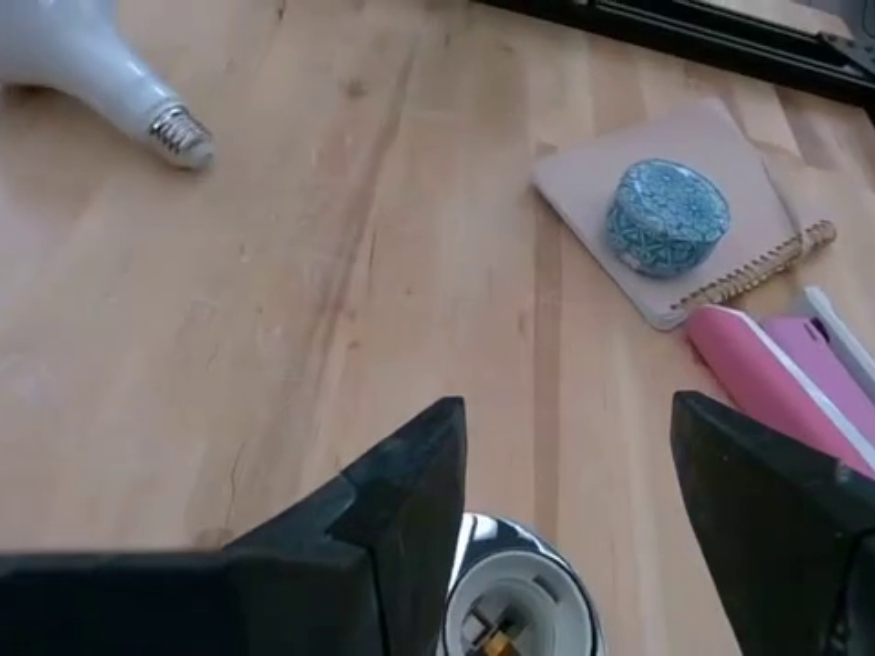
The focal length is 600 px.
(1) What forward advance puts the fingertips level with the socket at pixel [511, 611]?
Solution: approximately 7 centimetres
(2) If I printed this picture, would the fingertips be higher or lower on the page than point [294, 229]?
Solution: lower
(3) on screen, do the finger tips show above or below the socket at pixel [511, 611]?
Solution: above
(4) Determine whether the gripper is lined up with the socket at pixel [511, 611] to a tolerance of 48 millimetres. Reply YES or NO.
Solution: NO
